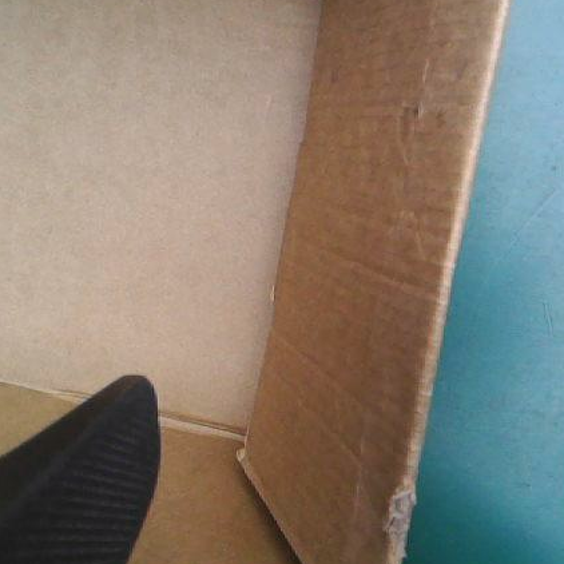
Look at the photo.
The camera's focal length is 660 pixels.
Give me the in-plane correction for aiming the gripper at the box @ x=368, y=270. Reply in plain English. Just 0.1 centimetres to the right and 0.7 centimetres up.
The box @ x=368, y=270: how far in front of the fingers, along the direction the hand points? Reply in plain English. Something like 6.0 centimetres.
